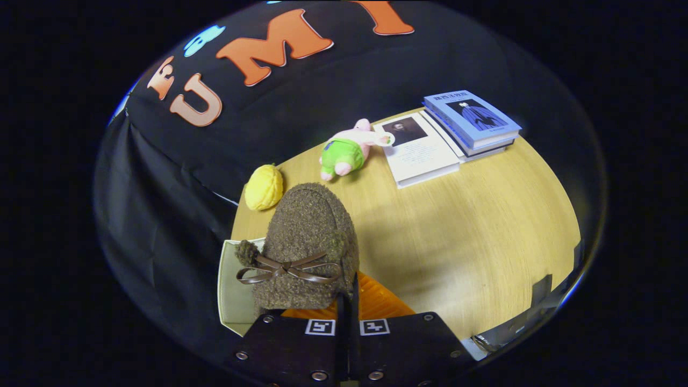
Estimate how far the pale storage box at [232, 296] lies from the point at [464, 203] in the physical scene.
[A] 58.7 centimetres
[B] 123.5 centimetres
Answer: [A] 58.7 centimetres
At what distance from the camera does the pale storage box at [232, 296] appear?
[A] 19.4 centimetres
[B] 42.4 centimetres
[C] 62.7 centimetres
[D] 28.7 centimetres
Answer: [D] 28.7 centimetres
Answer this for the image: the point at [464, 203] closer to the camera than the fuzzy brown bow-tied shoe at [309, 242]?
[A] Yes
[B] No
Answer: [B] No
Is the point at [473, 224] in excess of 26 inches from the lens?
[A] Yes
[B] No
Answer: [B] No
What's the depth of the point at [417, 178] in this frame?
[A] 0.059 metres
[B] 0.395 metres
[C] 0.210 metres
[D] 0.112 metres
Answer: [B] 0.395 metres
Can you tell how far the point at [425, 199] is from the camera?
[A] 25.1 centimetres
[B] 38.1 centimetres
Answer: [B] 38.1 centimetres
